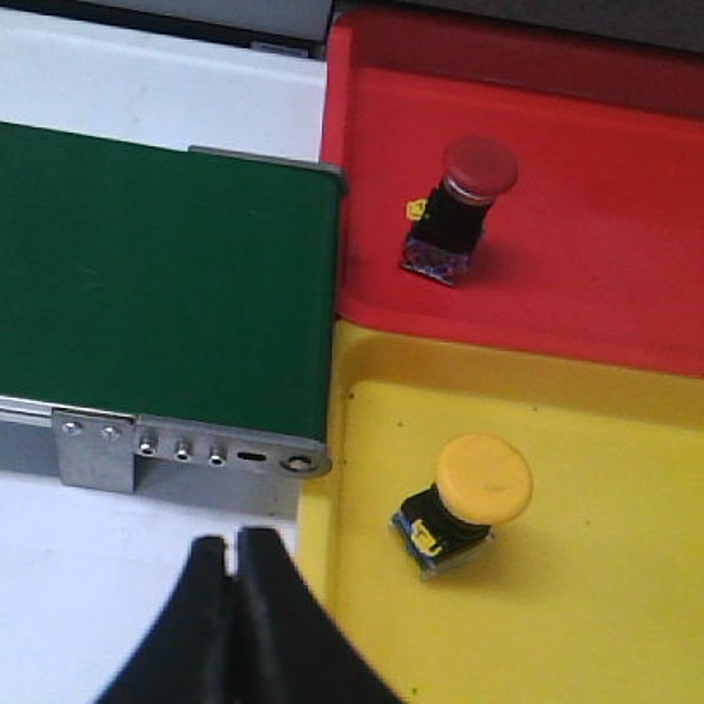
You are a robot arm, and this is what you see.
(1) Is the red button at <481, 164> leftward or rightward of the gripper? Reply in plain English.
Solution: Right!
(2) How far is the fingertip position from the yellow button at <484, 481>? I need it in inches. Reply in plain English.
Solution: 9.1 inches.
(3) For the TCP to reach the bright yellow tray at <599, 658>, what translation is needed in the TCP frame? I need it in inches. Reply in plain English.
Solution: 6.1 inches to the right, 6.9 inches down and 8.1 inches forward, relative to the hand.
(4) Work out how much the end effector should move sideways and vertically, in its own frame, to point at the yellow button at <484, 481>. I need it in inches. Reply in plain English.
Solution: The alignment correction needed for the yellow button at <484, 481> in the gripper's frame is 3.7 inches to the right and 3.4 inches down.
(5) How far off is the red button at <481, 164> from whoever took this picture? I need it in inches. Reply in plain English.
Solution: Roughly 16.3 inches from the viewpoint.
